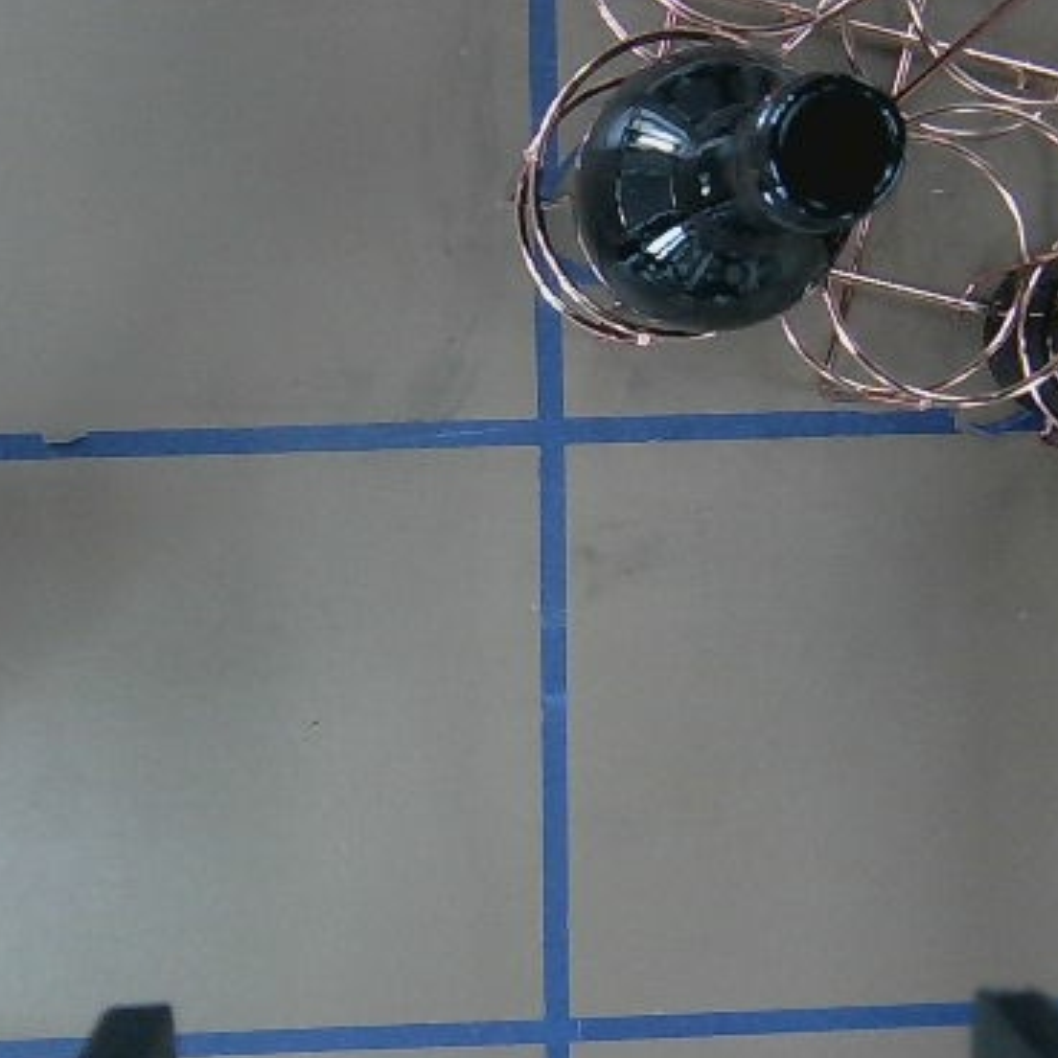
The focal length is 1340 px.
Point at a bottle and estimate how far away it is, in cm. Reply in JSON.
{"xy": [679, 248], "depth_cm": 32.7}
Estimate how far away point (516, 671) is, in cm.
51.4
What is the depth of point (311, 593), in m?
0.51
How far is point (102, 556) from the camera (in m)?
0.50
